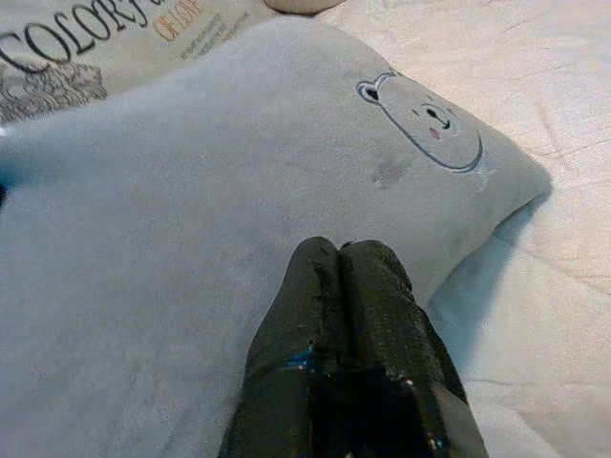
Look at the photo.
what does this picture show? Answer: a black two-fingered gripper is reaching over a soft grey-blue pillow with a bear face on it, with another pillow with writing behind it and a pale quilted cover underneath.
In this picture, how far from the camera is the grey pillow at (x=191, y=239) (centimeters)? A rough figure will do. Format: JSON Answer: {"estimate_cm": 12}
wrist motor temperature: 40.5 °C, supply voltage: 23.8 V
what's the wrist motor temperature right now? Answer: 40.5 °C
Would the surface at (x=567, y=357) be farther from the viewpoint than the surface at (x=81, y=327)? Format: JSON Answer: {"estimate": true}
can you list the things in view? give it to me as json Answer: ["grey-blue pillow with a bear face", "pillow with printed writing", "white quilted cover", "black gripper"]
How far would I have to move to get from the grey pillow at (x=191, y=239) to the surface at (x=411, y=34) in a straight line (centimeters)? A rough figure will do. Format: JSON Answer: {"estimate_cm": 66}
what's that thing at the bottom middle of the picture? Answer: it's the robot's black gripper.
